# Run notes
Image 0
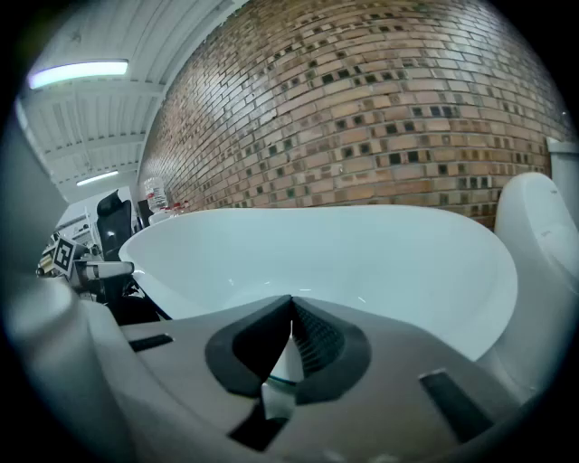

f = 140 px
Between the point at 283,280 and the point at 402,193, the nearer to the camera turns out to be the point at 402,193.
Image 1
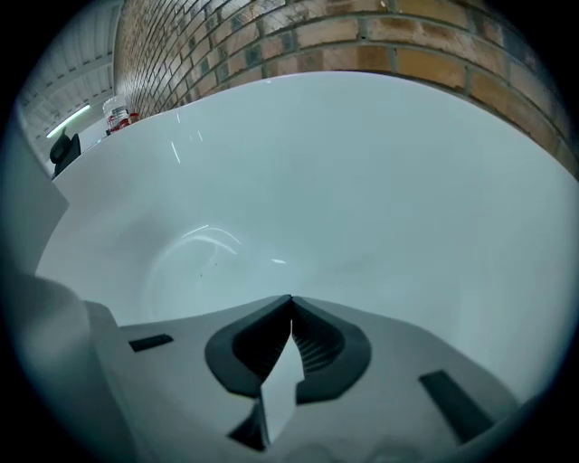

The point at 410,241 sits 6 inches from the camera.
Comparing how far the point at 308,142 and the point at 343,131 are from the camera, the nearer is the point at 343,131.
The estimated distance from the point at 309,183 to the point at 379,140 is 5 inches.
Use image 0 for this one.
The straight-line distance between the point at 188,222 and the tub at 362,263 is 38 inches.
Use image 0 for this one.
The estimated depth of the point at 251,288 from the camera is 30 inches.
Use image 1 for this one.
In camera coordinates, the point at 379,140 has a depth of 5 inches.
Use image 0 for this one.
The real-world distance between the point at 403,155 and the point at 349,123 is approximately 10 inches.
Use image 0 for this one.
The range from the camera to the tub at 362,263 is 20 inches.
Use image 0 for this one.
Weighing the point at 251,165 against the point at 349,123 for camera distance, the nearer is the point at 349,123.
